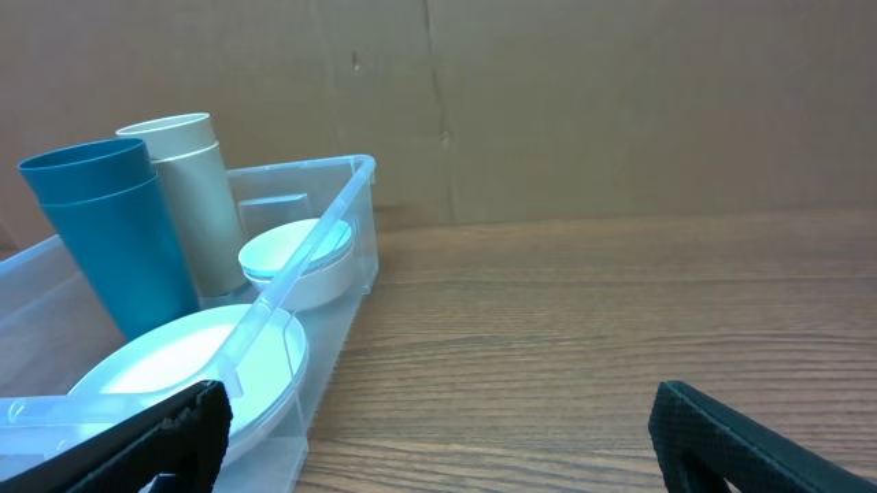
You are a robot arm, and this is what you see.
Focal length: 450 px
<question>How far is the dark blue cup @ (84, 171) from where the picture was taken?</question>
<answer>roughly 346 millimeters</answer>
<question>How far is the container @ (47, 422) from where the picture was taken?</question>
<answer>roughly 197 millimeters</answer>
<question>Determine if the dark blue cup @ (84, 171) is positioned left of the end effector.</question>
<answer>yes</answer>
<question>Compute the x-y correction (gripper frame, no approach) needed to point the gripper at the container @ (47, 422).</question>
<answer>173 millimeters to the left, 83 millimeters down</answer>
